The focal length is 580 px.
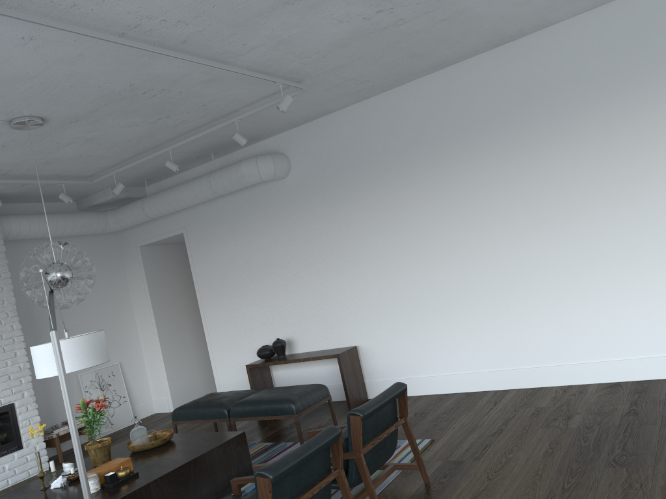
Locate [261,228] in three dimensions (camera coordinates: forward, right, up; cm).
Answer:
(713, -89, 26)

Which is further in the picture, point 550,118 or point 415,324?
point 415,324

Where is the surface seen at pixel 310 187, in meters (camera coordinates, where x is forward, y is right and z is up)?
(6.68, -0.26, 0.72)

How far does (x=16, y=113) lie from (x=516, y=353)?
4821mm

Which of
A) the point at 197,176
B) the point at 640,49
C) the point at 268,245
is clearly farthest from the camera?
the point at 197,176

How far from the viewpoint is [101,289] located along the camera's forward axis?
26.8ft

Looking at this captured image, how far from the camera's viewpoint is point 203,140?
641cm

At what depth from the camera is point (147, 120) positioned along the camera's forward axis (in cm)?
530

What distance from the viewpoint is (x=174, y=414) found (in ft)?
19.8

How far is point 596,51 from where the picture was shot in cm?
497

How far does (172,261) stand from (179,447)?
15.3 feet

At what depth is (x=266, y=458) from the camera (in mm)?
5119

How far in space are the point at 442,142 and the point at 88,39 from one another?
3441 mm

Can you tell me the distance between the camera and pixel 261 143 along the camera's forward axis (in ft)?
23.0

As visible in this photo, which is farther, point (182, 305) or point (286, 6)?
point (182, 305)

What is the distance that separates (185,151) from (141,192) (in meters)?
1.77

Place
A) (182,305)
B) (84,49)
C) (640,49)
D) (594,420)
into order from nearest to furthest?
(84,49) < (594,420) < (640,49) < (182,305)

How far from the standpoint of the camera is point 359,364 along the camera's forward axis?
6.46 m

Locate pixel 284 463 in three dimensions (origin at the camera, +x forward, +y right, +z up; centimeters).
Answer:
(273, -23, -102)

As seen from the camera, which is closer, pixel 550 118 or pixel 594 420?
pixel 594 420

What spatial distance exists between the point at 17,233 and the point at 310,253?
352 cm

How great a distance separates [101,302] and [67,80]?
15.5 ft

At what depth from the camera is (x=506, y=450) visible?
13.5 feet
